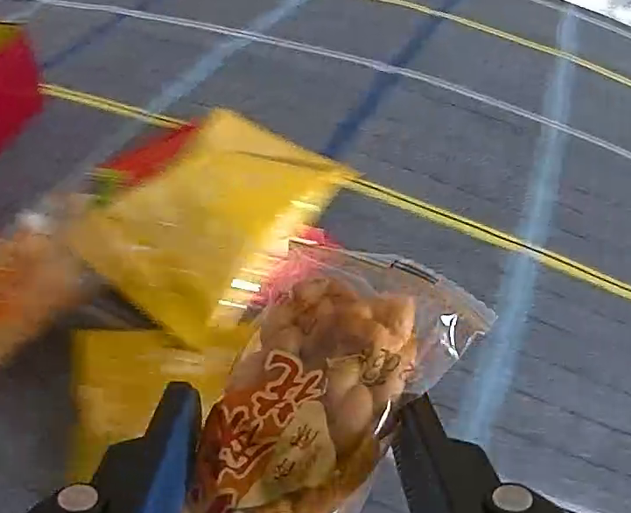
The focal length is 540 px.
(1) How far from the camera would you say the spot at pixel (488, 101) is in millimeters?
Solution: Roughly 298 millimetres from the viewpoint.
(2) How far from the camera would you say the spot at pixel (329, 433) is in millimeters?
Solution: Roughly 103 millimetres from the viewpoint.
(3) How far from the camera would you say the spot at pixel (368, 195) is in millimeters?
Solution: Roughly 239 millimetres from the viewpoint.
